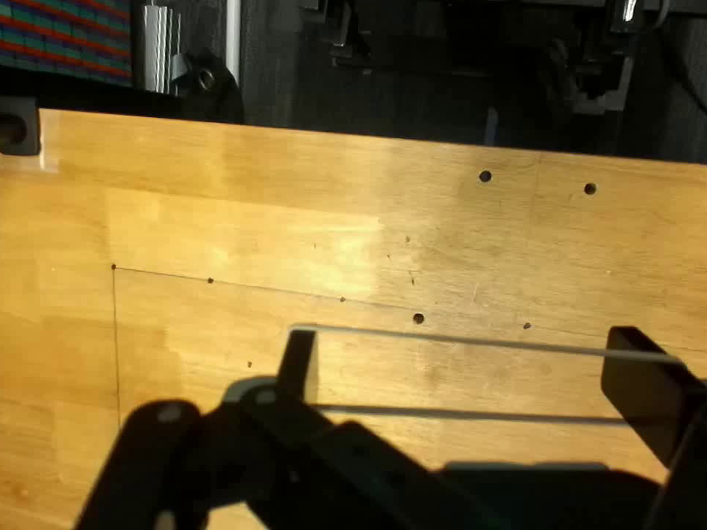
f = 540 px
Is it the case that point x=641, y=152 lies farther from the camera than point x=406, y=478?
yes
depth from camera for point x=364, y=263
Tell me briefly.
Maybe 47.4 cm.
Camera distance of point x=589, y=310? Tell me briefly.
Looks like 43.7 cm.
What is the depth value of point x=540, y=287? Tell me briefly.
Around 44.3 cm.
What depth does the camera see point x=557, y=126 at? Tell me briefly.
Depth: 112.6 cm.
